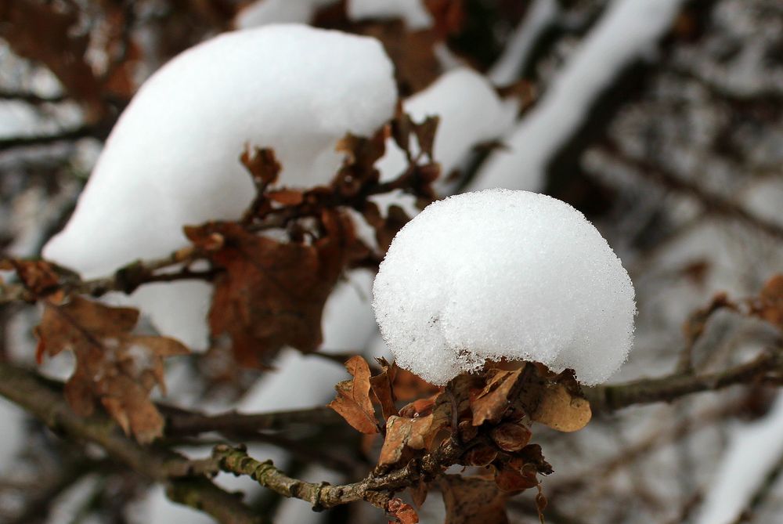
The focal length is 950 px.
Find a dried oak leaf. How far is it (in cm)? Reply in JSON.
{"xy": [272, 285], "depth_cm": 36.3}
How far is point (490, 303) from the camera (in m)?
0.257
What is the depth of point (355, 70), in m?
0.374
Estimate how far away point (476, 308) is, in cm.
25.6
